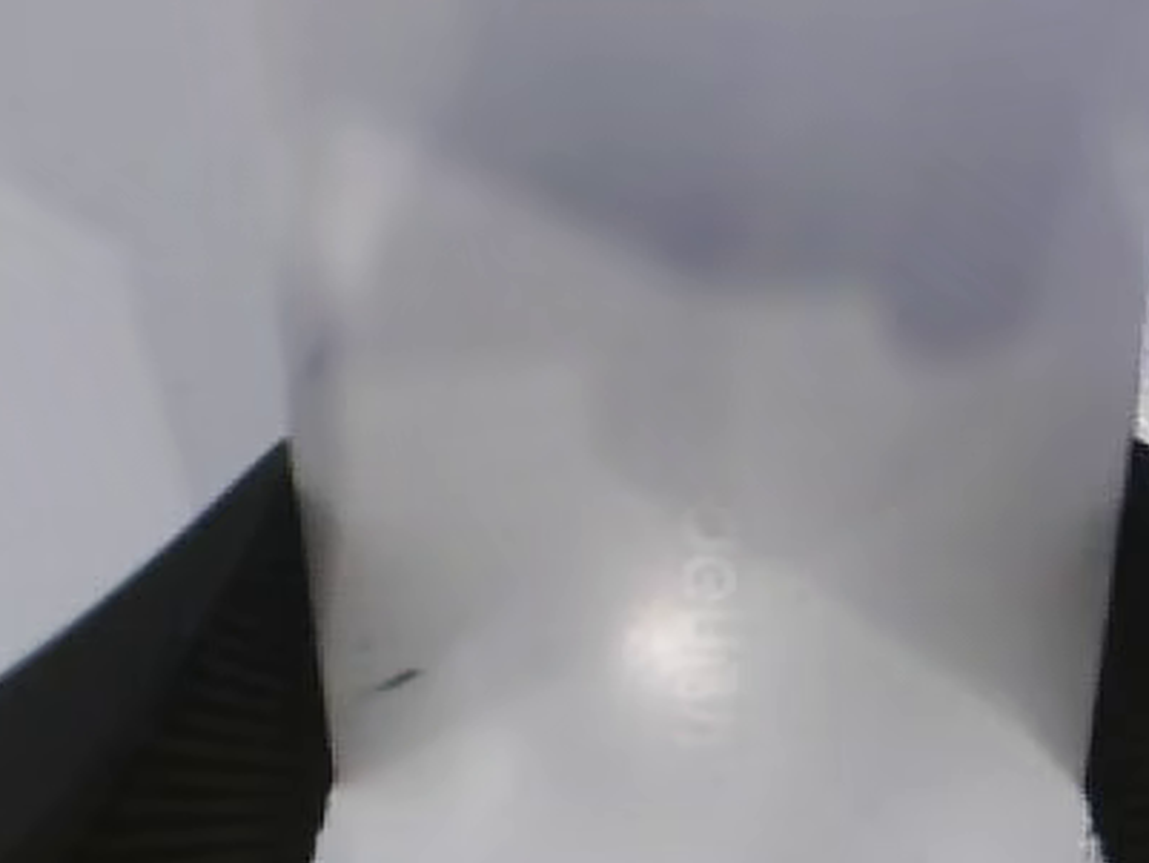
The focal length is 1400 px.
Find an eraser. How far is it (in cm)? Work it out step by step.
Pixel: (714, 225)
Edges: (293, 309), (1141, 309)
Size in the image = 1141 - 293 = 848 px
Physical size: about 5.9 cm
Depth = focal length * physical size / size in the image = 1400 * 5.9 / 848 = 9.7 cm
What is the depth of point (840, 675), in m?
0.107
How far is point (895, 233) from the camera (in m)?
0.096
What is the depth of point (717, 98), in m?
0.093
